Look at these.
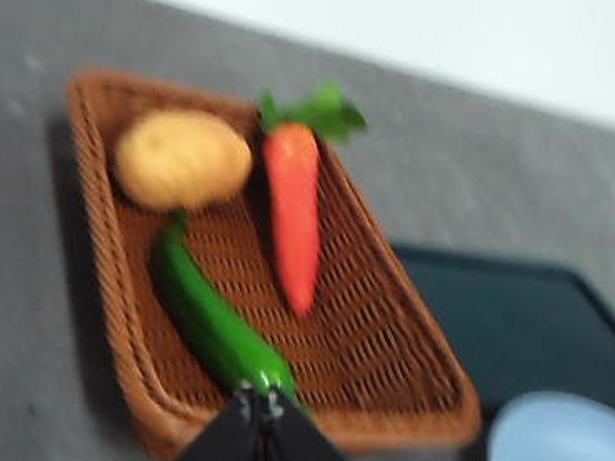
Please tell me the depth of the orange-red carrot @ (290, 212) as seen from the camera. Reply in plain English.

Approximately 487 mm.

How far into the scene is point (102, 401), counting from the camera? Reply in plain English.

It's about 366 mm away.

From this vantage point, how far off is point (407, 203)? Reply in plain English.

Approximately 674 mm.

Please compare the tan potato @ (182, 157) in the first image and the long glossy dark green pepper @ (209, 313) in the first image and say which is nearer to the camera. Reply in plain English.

Closer: the long glossy dark green pepper

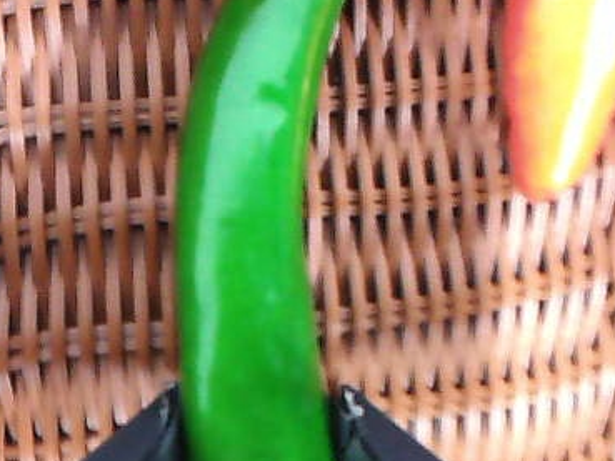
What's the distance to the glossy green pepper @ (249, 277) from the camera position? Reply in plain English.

Estimated at 115 mm.

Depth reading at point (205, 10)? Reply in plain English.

148 mm, roughly.

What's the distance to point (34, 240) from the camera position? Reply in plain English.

It's 143 mm away.

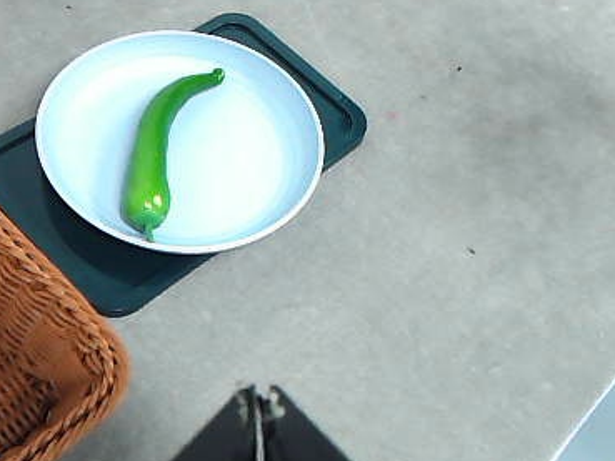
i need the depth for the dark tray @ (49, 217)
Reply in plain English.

Around 497 mm.

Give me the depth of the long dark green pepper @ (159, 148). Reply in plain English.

519 mm from the camera.

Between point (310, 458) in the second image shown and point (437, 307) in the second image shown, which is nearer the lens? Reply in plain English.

point (310, 458) in the second image shown

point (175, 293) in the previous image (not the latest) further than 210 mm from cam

No

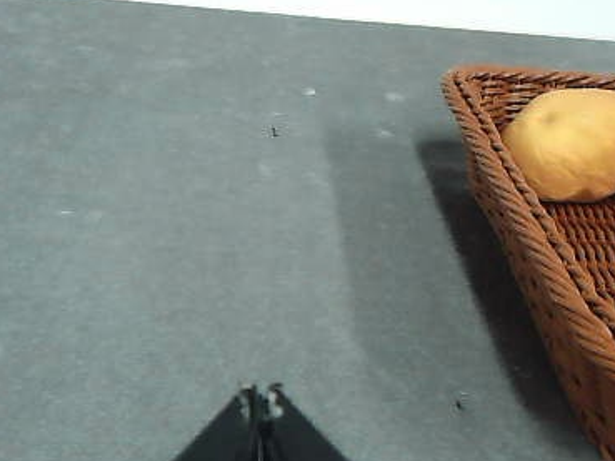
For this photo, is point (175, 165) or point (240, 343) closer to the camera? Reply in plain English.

That's point (240, 343).

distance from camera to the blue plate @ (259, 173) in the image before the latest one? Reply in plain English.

Approximately 553 mm.

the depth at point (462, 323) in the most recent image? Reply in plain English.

It's roughly 346 mm from the lens.

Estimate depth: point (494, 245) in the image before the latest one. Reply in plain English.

About 568 mm from the camera.

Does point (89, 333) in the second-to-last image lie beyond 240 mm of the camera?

Yes

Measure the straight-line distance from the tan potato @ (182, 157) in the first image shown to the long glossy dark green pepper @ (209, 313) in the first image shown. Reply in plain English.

Around 112 mm, point to point.

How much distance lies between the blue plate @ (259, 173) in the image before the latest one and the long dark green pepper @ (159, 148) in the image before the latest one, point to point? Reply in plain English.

76 mm or so.

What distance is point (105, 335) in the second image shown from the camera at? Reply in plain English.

Roughly 146 mm.

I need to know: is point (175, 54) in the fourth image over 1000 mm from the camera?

No

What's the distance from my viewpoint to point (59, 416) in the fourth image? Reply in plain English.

About 267 mm from the camera.

